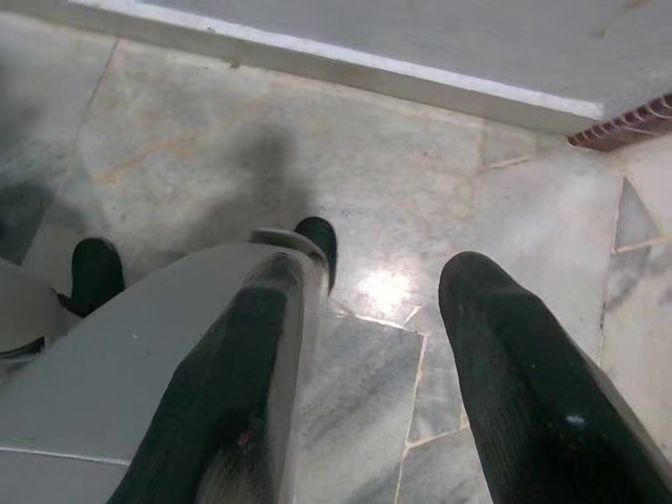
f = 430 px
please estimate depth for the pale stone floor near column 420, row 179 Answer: The camera is 0.635 meters from the pale stone floor near column 420, row 179.
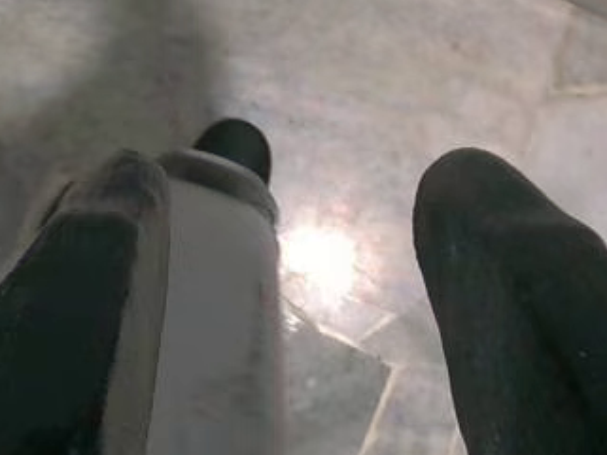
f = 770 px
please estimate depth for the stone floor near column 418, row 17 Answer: The camera is 0.633 meters from the stone floor near column 418, row 17.
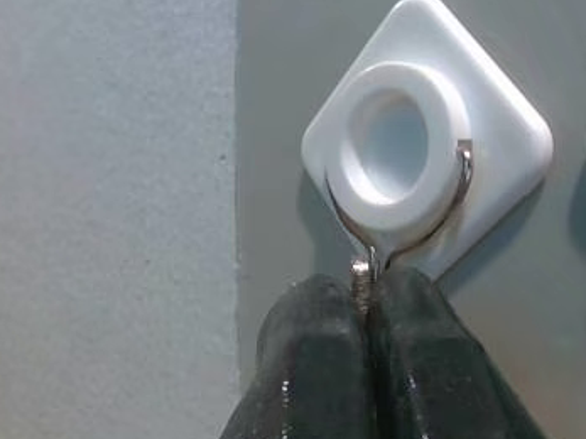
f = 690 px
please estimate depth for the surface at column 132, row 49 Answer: The camera is 0.214 meters from the surface at column 132, row 49.
